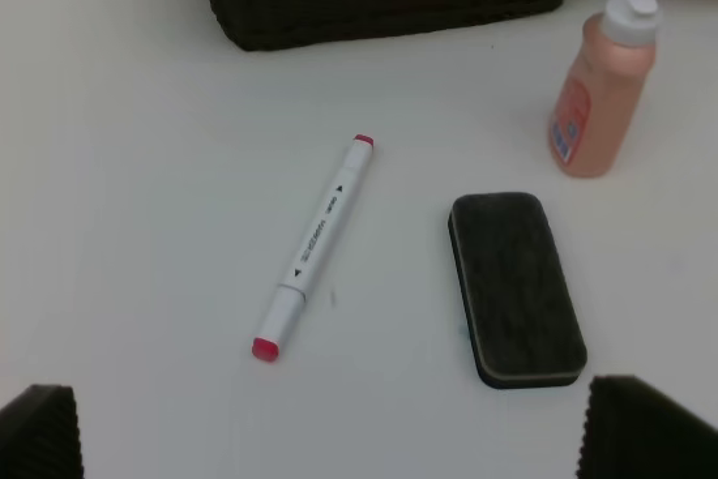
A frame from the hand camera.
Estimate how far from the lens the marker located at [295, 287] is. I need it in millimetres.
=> 403 mm.
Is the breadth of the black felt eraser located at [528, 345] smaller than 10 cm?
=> Yes.
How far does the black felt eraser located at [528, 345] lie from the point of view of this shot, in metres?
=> 0.380 m.
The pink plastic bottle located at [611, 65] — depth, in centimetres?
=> 39.7 cm.
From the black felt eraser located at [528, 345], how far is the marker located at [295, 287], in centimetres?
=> 11.6 cm.
